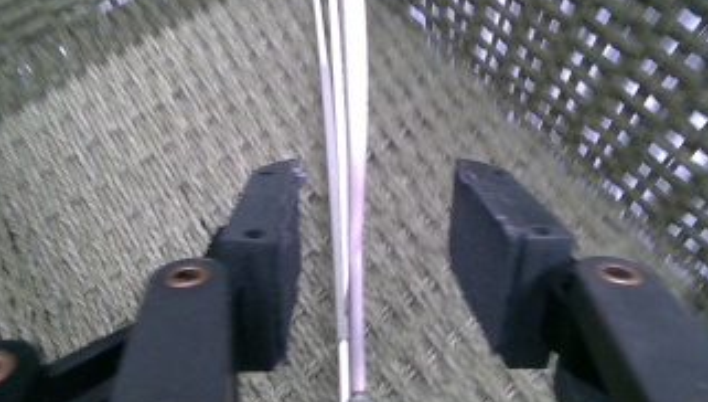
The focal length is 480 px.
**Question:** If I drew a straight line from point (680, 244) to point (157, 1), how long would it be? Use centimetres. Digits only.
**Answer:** 32.2

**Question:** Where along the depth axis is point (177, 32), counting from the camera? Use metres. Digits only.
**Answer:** 0.291

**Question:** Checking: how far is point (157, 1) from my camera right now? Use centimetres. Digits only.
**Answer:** 30.1

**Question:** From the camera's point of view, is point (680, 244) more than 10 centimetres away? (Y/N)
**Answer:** Y.

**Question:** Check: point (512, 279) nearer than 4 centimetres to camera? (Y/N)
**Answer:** N.

